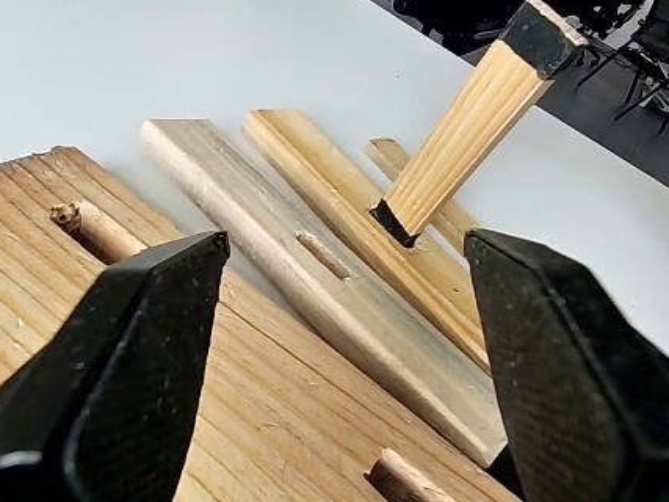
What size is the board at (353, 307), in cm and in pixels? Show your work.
Real size ≈ 20.8 cm
Opposite edges: (153, 121), (503, 447)
Size in pixels = √((503 − 153)² + (447 − 121)²) = 478 px
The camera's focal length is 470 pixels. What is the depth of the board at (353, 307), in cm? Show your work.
Depth = focal length × real size ÷ size in pixels = 470 × 20.8 ÷ 478 = 20.5 cm
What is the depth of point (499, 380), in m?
0.083
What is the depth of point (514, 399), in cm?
7.7
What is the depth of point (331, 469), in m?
0.137
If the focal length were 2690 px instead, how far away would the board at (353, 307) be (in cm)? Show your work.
Depth = focal length × real size ÷ size in pixels = 2690 × 20.8 ÷ 478 = 117.1 cm
